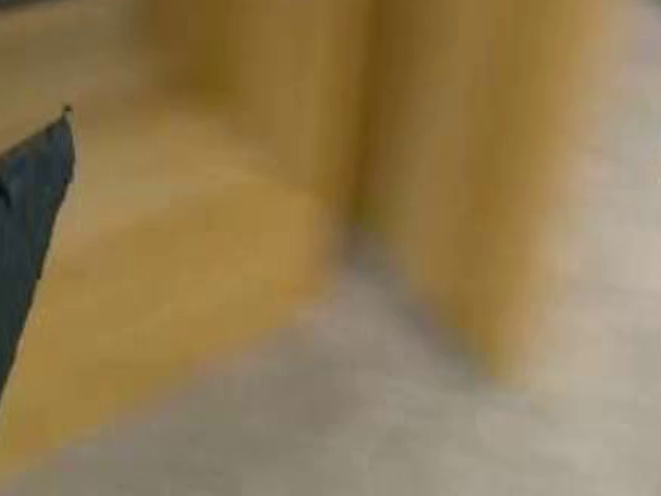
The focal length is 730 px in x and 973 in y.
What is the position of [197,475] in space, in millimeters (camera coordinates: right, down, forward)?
(-98, 124, 552)

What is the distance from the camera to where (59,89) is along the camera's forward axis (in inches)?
27.46

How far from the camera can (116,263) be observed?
1.818 ft

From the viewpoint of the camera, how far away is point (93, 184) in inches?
24.03

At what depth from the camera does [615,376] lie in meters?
0.654

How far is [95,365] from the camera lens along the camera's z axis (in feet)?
1.717

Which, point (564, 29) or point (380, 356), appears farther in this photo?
point (380, 356)

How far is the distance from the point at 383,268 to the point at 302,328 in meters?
0.105

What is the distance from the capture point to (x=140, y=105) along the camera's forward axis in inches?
27.03

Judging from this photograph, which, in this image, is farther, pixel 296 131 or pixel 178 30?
pixel 178 30

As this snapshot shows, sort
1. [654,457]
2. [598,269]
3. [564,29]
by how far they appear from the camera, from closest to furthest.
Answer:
1. [564,29]
2. [654,457]
3. [598,269]

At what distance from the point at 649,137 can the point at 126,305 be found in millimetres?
675

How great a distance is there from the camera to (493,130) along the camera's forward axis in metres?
0.580

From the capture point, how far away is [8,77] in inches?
27.32

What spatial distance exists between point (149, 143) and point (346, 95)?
186mm

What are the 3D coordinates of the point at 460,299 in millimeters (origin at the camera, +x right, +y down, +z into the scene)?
(115, 33, 661)

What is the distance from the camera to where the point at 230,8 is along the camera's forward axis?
67.4cm

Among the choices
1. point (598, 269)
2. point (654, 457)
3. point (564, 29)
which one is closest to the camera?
point (564, 29)

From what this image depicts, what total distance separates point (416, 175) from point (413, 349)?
0.117 m

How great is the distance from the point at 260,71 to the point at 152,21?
0.201 m

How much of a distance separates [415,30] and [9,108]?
14.86 inches

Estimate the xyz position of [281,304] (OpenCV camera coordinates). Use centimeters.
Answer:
(-4.1, 3.3, 61.8)

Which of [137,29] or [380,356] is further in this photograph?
[137,29]
